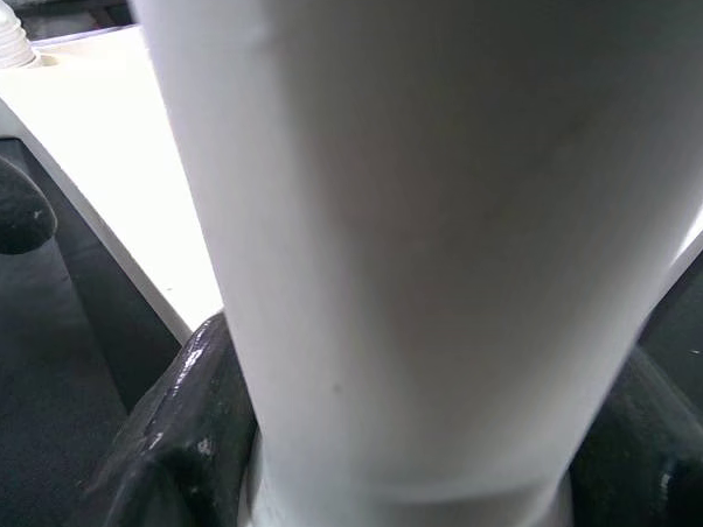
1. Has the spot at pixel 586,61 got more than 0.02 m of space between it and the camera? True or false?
True
